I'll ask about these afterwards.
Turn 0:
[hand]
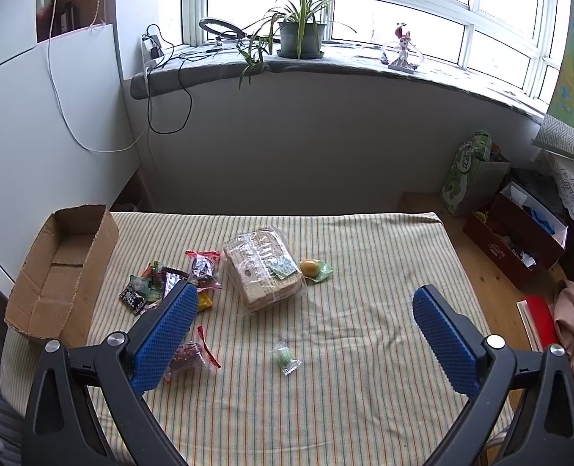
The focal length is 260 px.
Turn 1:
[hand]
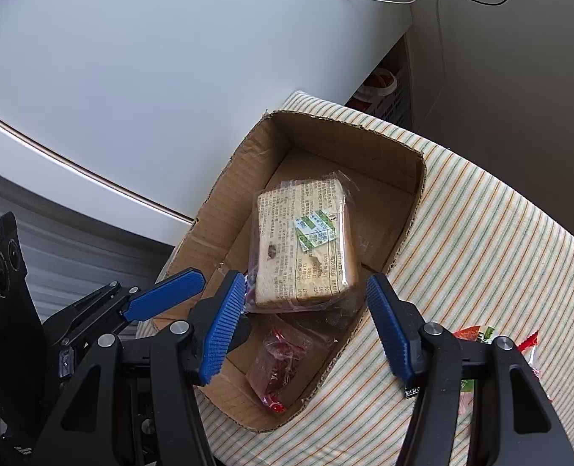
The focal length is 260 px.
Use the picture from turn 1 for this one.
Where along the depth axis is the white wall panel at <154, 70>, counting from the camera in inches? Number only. 7.4
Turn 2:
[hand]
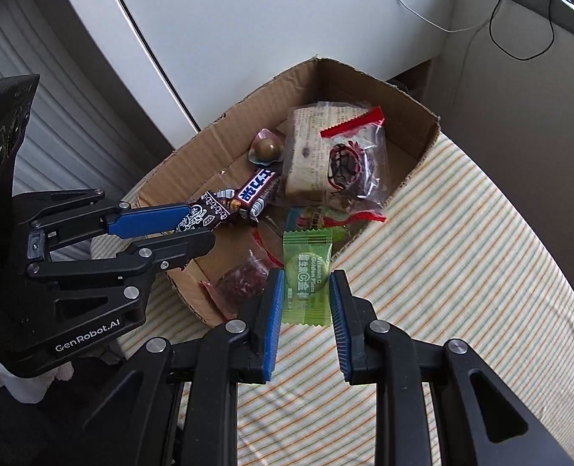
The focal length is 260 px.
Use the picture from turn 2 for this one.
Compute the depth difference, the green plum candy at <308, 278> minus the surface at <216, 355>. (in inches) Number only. 2.2
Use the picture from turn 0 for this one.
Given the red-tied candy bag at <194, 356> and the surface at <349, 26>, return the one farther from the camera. surface at <349, 26>
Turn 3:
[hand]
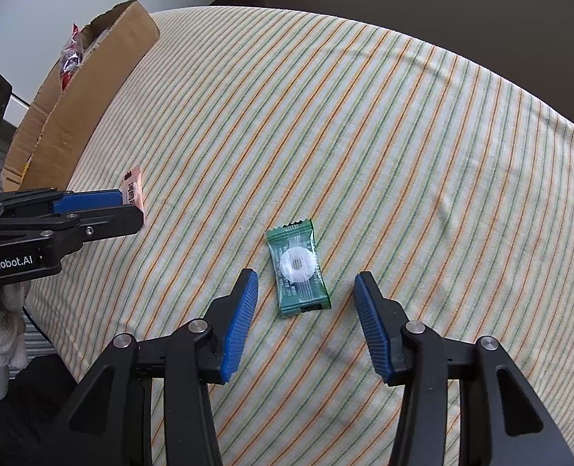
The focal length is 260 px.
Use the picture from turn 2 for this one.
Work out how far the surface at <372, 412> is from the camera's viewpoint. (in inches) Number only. 7.0
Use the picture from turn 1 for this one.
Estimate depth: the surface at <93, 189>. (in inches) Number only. 8.2
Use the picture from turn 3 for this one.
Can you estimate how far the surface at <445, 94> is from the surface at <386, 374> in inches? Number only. 6.6
